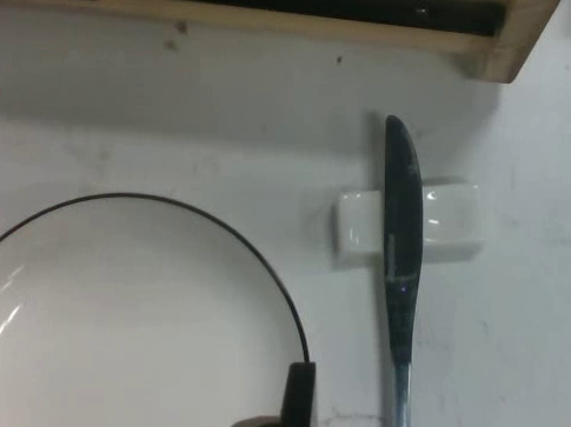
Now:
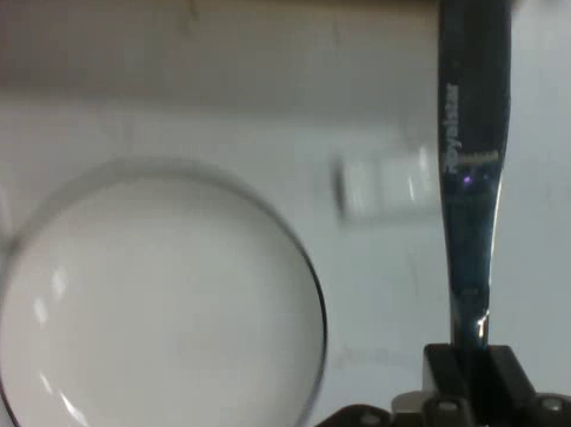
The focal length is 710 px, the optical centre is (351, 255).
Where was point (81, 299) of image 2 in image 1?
[27, 337]
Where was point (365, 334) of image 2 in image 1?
[356, 391]
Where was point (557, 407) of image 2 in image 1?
on the gripper
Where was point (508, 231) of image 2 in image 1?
[527, 275]
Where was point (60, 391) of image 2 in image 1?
out of view
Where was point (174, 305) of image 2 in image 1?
[134, 348]
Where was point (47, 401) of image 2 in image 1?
out of view
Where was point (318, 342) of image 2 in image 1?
hidden
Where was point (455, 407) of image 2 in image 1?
on the gripper
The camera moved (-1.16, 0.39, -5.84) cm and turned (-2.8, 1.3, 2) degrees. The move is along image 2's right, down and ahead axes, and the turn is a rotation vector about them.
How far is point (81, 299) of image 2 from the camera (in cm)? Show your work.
Same point in image 1: (27, 337)
Lens distortion: small
With the camera's turn undone = (27, 337) rotated by (2.8, -1.3, -2) degrees = (11, 314)
Parallax in x = 11 − 81 = -70 px
Pixels from centre = 11 − 351 = -340 px
Depth = (focal length × move right − pixels from centre × move ahead) ÷ parallax = (710 × (-1.16) − (-340) × (-5.84)) ÷ (-70) = (-823.6 − 1985.6) ÷ (-70) = -2809.2 ÷ (-70) = 40.1 cm
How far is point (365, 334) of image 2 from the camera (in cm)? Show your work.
Same point in image 1: (356, 391)
Lens distortion: small
With the camera's turn undone = (356, 391) rotated by (2.8, -1.3, -2) degrees = (344, 355)
Parallax in x = 344 − 365 = -21 px
Pixels from centre = 344 − 351 = -7 px
Depth = (focal length × move right − pixels from centre × move ahead) ÷ parallax = (710 × (-1.16) − (-7) × (-5.84)) ÷ (-21) = (-823.6 − 40.88) ÷ (-21) = -864.48 ÷ (-21) = 41.2 cm
